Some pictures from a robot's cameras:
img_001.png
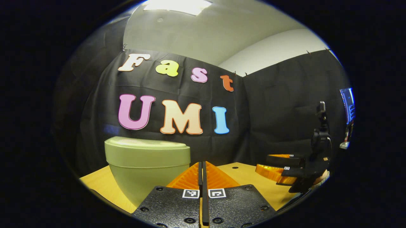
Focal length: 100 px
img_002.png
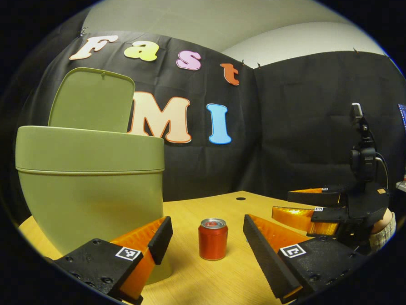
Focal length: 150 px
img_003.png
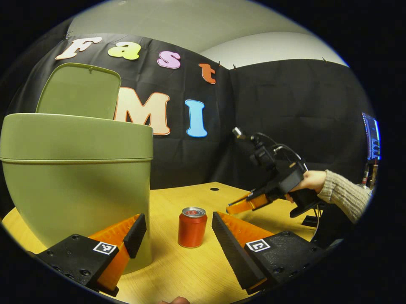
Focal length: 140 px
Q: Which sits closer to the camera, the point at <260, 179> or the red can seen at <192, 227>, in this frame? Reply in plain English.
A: the red can seen at <192, 227>
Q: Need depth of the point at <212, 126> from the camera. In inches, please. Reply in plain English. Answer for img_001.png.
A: 34.5in.
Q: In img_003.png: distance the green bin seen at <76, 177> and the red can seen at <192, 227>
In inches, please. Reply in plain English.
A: Best guess: 8.5in.
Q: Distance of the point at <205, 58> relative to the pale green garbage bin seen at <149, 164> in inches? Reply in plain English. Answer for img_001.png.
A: Looks like 94.3in.
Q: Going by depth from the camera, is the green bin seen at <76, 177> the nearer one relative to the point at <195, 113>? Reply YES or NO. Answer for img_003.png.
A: YES
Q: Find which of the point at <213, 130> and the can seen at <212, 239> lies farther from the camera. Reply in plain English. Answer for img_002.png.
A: I'd go with the point at <213, 130>.
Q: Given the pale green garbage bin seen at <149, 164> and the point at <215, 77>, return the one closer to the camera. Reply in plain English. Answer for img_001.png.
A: The pale green garbage bin seen at <149, 164> is in front.
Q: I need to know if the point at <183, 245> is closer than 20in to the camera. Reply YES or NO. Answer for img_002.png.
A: YES
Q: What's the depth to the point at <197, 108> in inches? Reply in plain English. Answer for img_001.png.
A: Close to 33.7in.
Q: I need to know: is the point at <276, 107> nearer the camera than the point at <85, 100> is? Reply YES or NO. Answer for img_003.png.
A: NO
